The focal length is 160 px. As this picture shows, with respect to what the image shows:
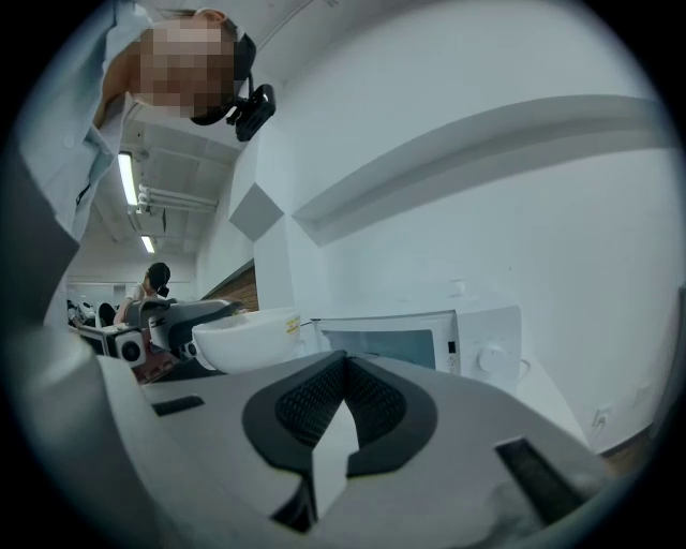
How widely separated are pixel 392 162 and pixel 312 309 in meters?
0.66

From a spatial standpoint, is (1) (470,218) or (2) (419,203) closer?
(1) (470,218)

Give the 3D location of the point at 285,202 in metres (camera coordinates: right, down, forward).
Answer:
(-0.277, -0.341, 0.716)

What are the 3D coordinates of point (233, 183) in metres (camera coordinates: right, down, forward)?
(-0.716, -0.580, 0.852)

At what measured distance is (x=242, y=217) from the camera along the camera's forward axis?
0.79 m

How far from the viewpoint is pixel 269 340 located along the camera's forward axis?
0.11 meters

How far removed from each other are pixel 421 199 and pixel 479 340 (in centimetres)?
49.5

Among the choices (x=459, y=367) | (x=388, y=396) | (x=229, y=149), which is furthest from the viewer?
(x=229, y=149)

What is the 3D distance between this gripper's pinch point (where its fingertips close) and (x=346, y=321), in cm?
25.7

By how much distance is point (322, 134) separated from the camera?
0.60m

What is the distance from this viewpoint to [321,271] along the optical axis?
0.79 meters

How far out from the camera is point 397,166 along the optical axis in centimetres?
50.0

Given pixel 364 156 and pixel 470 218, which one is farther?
pixel 364 156

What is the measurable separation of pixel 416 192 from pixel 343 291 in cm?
50.1

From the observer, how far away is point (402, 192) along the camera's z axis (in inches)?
21.80

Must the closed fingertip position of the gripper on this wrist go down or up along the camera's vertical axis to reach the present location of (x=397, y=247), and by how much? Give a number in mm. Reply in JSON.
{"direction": "up", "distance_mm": 148}

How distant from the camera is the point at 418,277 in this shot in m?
0.53

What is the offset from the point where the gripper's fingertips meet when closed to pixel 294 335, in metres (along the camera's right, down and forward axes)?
(-0.035, 0.000, 0.023)

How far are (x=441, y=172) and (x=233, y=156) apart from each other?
2.52 m

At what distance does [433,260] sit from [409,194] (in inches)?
10.05

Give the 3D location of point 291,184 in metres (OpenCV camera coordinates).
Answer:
(-0.259, -0.437, 0.723)

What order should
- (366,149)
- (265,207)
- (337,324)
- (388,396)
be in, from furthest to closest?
(265,207), (366,149), (337,324), (388,396)

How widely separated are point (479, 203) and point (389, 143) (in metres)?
0.34

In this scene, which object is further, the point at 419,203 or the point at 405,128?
the point at 419,203

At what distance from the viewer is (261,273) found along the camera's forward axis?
85.5cm

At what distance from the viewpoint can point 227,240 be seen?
1.53 m

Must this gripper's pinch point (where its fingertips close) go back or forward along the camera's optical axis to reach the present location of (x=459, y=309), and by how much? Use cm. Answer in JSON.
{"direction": "forward", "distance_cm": 11.0}
